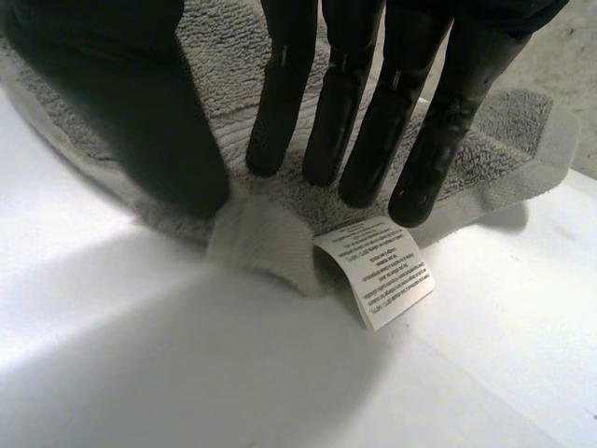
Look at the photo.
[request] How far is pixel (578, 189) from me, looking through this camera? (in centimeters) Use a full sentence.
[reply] In camera coordinates, pixel (578, 189) has a depth of 45.2 centimeters.
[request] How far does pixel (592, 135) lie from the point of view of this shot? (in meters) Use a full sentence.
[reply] Looking through the camera, pixel (592, 135) is about 0.502 meters away.
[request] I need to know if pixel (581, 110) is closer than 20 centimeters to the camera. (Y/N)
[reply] N.
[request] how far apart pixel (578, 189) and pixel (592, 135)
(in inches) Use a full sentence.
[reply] distance from pixel (578, 189) to pixel (592, 135) is roughly 4.3 inches
